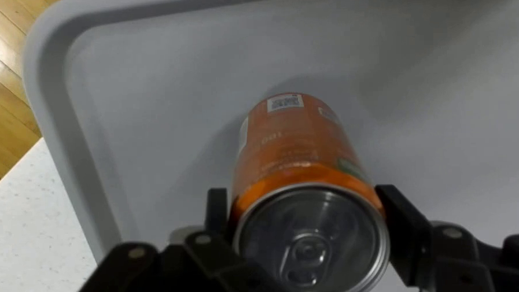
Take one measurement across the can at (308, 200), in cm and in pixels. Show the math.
True span ≈ 5.1 cm
Edge pixels: (233, 238), (364, 172)
Span in the image = √((364 - 233)² + (238 - 172)²) = 147 px
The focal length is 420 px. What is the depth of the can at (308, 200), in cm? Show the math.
Distance from the camera = focal length · true span / span in the image = 420 · 5.1 / 147 = 14.6 cm
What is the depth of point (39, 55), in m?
0.25
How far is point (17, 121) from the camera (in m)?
1.30
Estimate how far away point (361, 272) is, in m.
0.15
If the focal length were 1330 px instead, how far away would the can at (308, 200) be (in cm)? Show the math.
Distance from the camera = focal length · true span / span in the image = 1330 · 5.1 / 147 = 46.1 cm
